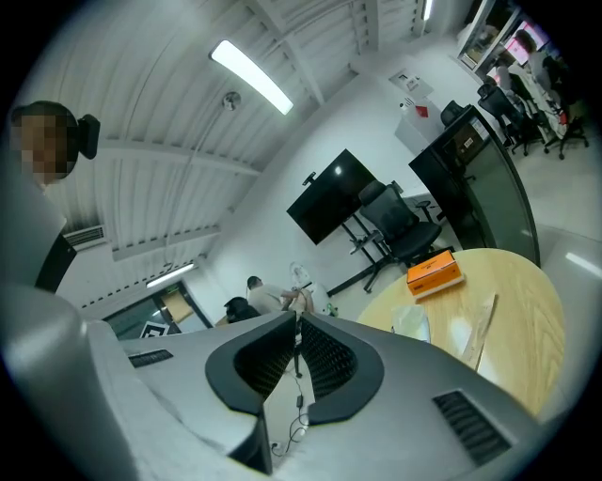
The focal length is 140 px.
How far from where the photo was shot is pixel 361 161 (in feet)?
8.56

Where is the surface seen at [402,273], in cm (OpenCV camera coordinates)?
(174.9, 49.3, 200.0)

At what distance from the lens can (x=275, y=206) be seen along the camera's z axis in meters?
3.62

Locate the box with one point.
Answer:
[434,273]

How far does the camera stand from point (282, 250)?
3731 mm

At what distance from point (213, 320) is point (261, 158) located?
236.14 inches

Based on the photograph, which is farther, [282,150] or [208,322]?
[208,322]

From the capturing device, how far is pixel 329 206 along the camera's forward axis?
2.58 metres

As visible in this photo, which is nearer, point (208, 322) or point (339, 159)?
point (339, 159)

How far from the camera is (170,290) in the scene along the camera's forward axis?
14.369ft

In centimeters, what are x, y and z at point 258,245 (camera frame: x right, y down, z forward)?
(-113.4, 4.2, 403.8)

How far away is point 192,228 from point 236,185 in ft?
6.22

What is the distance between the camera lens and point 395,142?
2222mm

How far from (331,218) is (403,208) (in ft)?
4.08

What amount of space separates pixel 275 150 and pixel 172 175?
8.532 ft

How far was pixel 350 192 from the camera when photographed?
7.702 feet

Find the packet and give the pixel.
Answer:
(412, 321)

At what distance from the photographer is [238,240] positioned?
4.33m
